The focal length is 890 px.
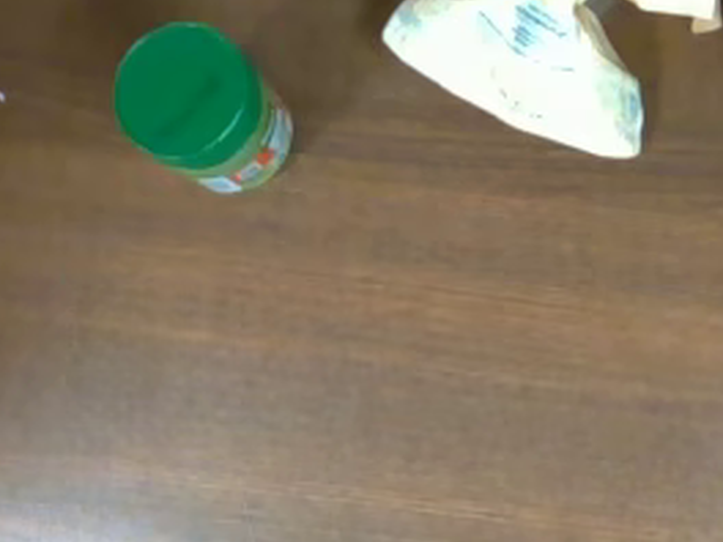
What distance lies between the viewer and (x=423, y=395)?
0.46m

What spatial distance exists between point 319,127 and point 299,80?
29 mm

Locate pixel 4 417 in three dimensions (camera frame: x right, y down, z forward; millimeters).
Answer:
(-197, 81, 507)

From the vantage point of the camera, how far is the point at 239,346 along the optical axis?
48.5 centimetres

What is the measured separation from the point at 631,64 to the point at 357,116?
14.9 centimetres

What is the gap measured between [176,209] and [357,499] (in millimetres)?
186

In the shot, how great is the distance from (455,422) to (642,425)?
94 mm

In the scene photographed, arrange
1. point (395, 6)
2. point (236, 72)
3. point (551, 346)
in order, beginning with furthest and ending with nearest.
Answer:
1. point (395, 6)
2. point (551, 346)
3. point (236, 72)

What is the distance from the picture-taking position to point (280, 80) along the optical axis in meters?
0.50

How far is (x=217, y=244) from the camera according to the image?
494 millimetres

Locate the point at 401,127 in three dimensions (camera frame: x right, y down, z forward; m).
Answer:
(0.022, -0.078, 0.482)

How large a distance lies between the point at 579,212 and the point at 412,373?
4.76 inches

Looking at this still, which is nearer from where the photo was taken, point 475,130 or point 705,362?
point 705,362

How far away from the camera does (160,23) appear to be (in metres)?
0.52

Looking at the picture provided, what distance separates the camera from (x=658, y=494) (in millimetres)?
433

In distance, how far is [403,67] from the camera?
485 mm

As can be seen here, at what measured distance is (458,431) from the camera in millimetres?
456

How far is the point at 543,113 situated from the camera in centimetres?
43.6

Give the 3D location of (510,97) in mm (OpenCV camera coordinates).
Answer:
(75, -86, 437)

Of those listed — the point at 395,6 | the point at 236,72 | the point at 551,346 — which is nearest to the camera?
the point at 236,72

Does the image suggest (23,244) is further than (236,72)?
Yes

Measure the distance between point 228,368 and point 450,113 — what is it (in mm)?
181

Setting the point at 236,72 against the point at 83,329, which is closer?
the point at 236,72
